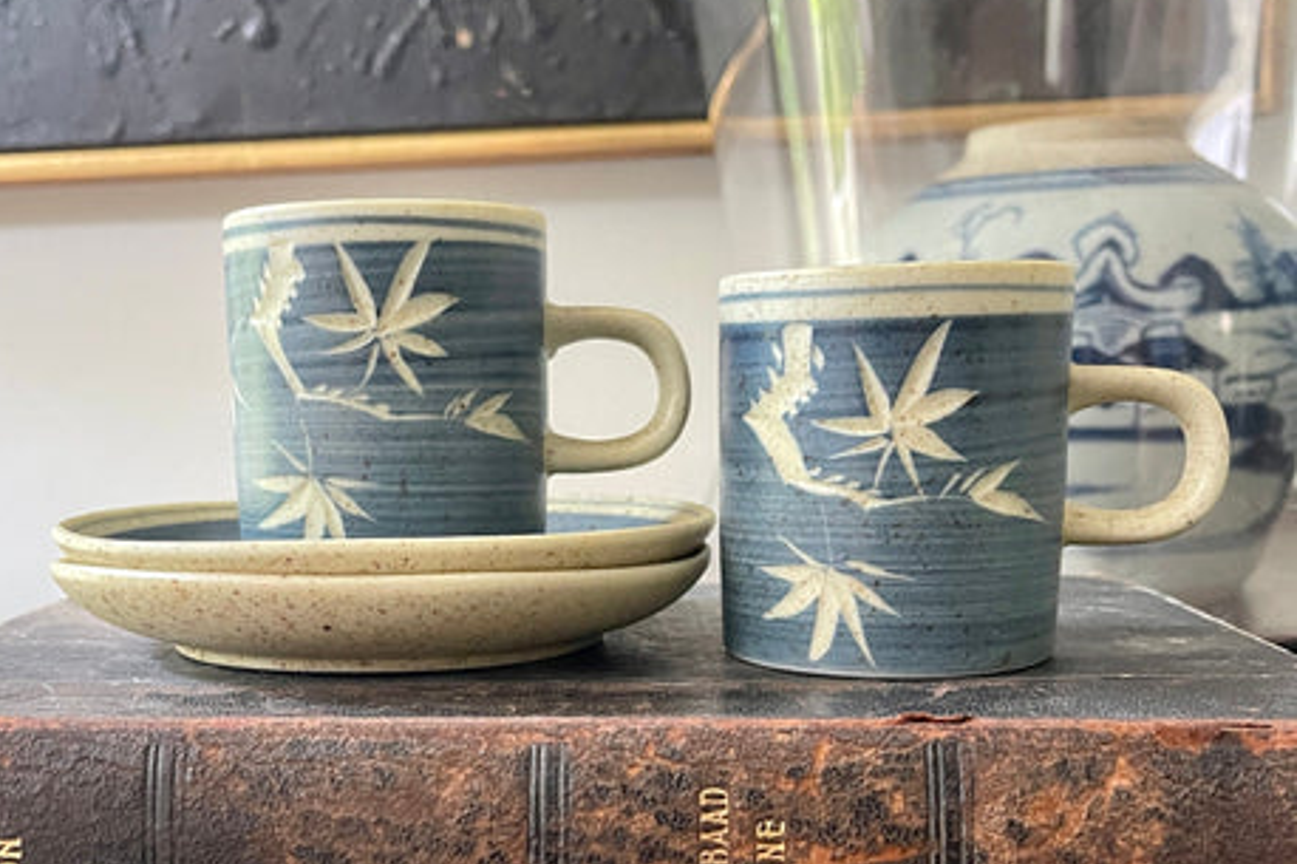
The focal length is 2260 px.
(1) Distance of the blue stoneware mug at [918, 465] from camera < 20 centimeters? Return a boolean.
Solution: false
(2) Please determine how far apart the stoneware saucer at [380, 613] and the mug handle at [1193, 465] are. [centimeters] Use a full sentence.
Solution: The stoneware saucer at [380, 613] and the mug handle at [1193, 465] sit about 15 centimeters from each other.
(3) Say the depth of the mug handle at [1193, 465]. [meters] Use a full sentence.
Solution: The depth of the mug handle at [1193, 465] is 0.42 meters.
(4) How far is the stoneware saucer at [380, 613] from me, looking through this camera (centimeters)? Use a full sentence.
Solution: Relative to the camera, the stoneware saucer at [380, 613] sits at a depth of 40 centimeters.
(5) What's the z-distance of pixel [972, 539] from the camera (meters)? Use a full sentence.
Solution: Along the camera's viewing axis, pixel [972, 539] is 0.40 meters out.
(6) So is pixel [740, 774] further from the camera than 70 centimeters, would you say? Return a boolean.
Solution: false
